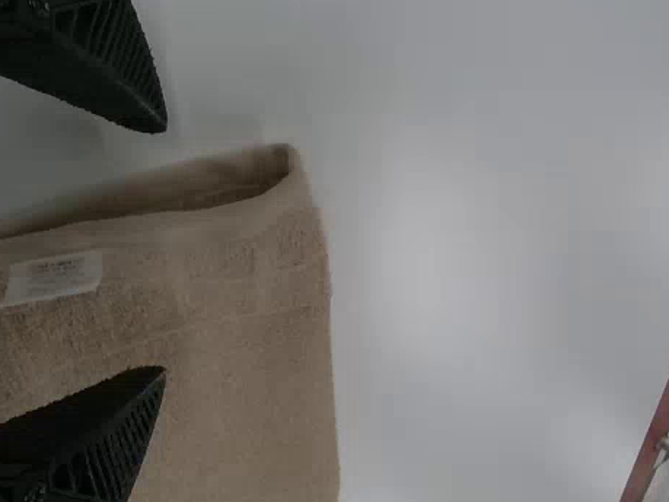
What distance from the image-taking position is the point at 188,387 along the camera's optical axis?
9.83 inches

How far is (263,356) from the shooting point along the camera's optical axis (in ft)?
0.853

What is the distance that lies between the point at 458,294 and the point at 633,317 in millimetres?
228

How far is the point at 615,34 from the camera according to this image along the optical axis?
0.989 ft

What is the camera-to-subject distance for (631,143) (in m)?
0.355

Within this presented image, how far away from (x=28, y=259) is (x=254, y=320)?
0.090m

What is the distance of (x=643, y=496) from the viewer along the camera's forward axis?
143.28 inches

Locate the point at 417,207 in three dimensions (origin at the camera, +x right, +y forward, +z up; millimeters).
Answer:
(43, 290, 22)

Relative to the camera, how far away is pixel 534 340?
0.405 meters

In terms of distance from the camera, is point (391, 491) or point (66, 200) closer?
point (66, 200)

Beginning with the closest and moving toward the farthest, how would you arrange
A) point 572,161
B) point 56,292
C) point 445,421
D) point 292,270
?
point 56,292 → point 292,270 → point 572,161 → point 445,421

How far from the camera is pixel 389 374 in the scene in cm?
34.1

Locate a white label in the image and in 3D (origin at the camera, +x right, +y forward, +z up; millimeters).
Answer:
(51,279), at (-89, 188, -9)

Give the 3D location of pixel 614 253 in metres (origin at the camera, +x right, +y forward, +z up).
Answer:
(0.206, 0.405, -0.002)

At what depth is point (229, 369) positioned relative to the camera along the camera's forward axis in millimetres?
256

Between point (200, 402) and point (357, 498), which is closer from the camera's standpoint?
point (200, 402)

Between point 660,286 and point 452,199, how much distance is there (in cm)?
28.4

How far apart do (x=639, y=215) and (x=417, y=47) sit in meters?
0.249
